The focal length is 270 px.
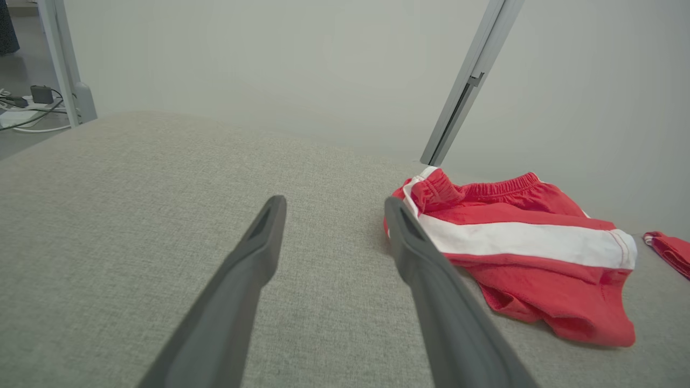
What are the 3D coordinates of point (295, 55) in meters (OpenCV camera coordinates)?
(-0.119, -0.312, 0.634)

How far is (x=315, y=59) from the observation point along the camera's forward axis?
637 millimetres

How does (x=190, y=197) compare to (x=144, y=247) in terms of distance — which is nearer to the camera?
(x=144, y=247)

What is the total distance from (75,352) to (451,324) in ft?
0.649

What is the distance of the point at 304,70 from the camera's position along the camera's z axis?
2.141ft

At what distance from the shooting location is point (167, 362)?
50 mm

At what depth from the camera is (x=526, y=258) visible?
0.213 metres

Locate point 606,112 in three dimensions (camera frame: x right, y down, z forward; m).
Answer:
(0.674, -0.185, 0.655)

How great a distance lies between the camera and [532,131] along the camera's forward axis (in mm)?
698

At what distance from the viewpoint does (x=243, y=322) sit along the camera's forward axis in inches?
2.58

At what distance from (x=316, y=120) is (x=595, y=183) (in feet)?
2.751

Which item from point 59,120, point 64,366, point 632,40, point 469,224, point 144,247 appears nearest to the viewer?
point 64,366

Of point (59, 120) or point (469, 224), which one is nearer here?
point (469, 224)

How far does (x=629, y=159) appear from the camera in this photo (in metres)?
0.712

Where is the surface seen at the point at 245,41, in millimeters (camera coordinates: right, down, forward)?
(-235, -340, 622)

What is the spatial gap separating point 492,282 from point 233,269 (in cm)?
22.0

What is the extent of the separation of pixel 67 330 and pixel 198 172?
0.174 metres

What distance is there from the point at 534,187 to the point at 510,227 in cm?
8.0

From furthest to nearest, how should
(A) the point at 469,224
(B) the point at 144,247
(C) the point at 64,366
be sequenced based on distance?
(A) the point at 469,224 > (B) the point at 144,247 > (C) the point at 64,366

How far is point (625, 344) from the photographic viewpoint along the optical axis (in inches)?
7.66

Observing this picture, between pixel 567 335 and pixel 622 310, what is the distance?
5.5 cm

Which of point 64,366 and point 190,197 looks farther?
point 190,197

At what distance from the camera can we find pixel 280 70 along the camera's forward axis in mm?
654
